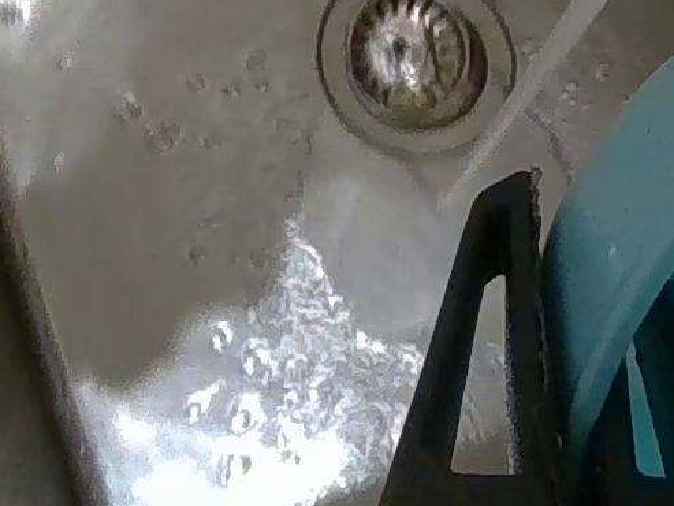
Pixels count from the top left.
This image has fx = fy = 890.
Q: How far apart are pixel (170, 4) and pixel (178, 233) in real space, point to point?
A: I'd say 12.5 centimetres.
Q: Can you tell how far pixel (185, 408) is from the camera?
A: Somewhere near 47.0 centimetres.
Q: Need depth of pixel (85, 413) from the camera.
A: I'd say 46.1 centimetres.
